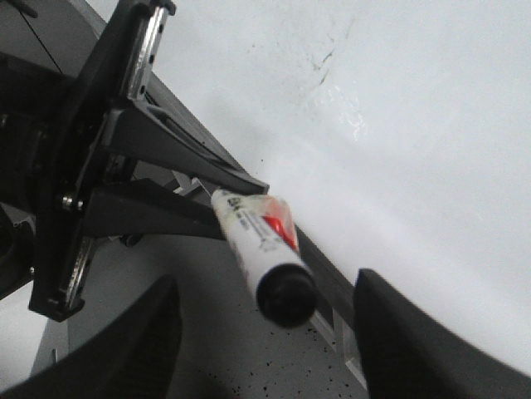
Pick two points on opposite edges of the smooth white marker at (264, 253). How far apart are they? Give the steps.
Physical size ≈ 1.5 cm
Edges: (240, 267), (285, 242)
Apparent size = √((285 − 240)² + (267 − 242)²) = 51 px
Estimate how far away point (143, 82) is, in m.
0.195
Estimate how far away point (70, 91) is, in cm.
17.7
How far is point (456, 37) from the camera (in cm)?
22.0
